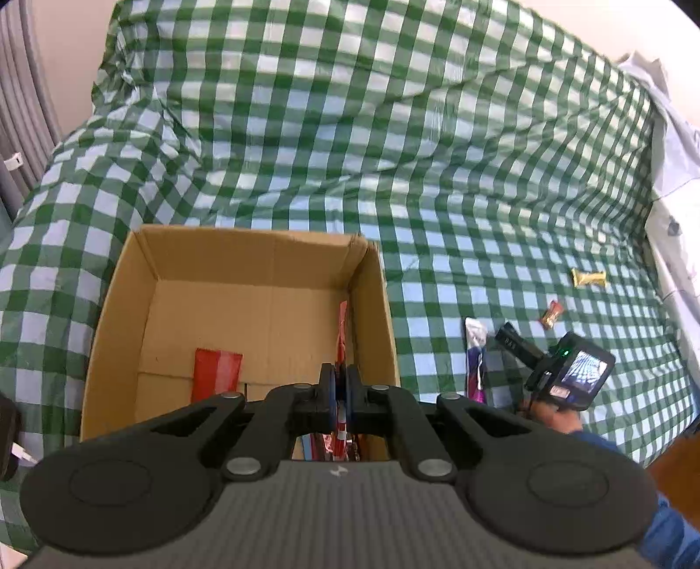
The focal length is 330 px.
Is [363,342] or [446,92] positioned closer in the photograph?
[363,342]

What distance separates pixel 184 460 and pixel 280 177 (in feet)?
1.776

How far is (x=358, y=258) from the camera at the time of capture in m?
0.372

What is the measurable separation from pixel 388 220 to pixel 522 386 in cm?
35.5

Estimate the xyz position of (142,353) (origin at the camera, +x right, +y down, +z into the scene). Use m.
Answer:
(-0.236, 0.073, 0.330)

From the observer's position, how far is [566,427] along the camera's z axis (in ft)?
1.004

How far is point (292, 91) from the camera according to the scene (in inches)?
17.59

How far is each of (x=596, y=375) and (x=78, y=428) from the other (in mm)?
578

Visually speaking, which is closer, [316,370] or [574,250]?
[316,370]

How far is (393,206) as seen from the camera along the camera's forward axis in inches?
22.53

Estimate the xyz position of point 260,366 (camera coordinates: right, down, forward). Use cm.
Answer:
(-9.3, 8.5, 36.0)

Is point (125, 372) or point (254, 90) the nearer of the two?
point (125, 372)

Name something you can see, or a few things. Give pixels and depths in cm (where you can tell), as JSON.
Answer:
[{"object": "red packet", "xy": [218, 370], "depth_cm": 33.2}, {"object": "blue sleeve", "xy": [670, 525]}, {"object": "cardboard box", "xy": [131, 279], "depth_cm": 30.7}, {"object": "thin red wrapper", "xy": [341, 326]}]

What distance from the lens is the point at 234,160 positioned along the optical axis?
52.8 cm

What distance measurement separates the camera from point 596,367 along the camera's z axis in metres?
0.301

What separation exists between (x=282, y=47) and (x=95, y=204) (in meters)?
0.355

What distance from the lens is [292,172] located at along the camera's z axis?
0.537 metres

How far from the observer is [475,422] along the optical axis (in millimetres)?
75
